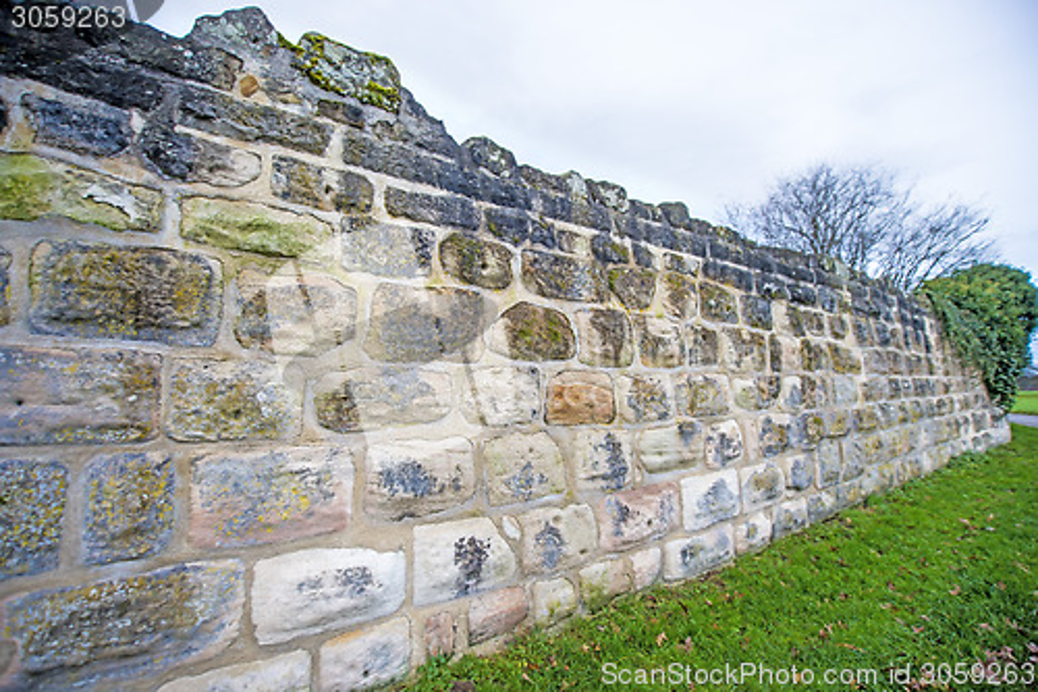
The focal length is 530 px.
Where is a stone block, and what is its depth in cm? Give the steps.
Pixel: (125, 294)
Edge pixels: (30, 283), (219, 302)
Span in the image = sqrt((219 - 30)^2 + (302 - 283)^2) = 190 px
Physical span ≈ 38.0 cm
Depth = focal length * physical span / span in the image = 530 * 38.0 / 190 = 106.0 cm
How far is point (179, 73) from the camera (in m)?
1.18
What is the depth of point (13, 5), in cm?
104.0
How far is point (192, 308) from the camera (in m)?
1.12
